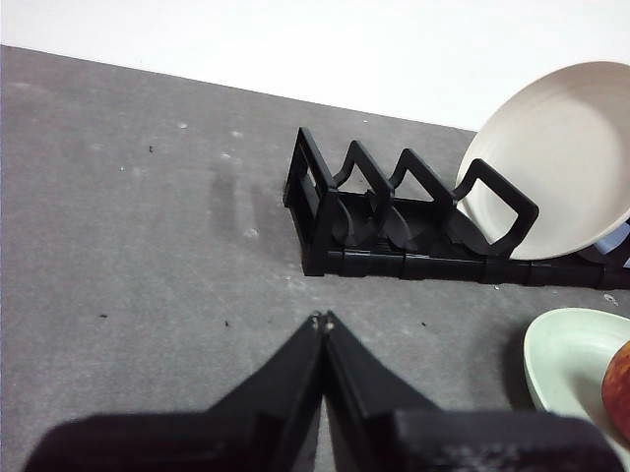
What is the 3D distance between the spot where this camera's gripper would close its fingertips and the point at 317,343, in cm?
2.4

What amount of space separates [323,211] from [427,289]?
0.388 feet

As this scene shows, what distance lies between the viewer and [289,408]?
0.080m

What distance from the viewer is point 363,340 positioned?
31.0 centimetres

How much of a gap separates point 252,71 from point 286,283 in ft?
1.594

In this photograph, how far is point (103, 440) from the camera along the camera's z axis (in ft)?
0.174

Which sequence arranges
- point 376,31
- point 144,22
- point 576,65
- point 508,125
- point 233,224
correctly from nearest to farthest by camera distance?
1. point 233,224
2. point 576,65
3. point 508,125
4. point 144,22
5. point 376,31

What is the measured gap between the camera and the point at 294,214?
16.32 inches

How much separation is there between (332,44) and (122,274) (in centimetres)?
54.7

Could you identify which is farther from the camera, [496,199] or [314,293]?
[496,199]

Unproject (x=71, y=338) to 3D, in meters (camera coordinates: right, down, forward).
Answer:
(-0.141, 0.058, 0.253)

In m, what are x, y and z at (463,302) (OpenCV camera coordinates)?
(0.118, 0.055, 0.376)

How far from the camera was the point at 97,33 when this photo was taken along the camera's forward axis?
0.642 meters

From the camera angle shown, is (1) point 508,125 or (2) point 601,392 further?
(1) point 508,125

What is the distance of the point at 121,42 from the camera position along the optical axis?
654 millimetres

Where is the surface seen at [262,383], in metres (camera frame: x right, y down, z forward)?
(-0.012, 0.029, 0.088)

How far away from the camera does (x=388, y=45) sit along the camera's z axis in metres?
0.729

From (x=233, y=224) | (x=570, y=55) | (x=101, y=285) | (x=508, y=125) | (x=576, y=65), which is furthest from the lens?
(x=570, y=55)

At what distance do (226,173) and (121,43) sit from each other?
34.7 cm

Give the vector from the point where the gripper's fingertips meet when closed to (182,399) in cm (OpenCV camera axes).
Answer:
(-7.4, 6.0, 10.6)

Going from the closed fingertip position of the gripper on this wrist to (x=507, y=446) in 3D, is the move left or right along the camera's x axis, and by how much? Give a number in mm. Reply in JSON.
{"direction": "right", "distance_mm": 22}

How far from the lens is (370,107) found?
31.07 inches

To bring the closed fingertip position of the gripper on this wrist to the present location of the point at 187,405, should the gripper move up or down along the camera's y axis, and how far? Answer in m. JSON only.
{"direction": "down", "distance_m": 0.062}

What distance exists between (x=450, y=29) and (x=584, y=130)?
38.9cm

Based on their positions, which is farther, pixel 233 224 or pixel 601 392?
pixel 233 224

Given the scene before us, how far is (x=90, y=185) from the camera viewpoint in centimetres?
38.3

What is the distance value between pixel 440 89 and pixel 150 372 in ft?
2.327
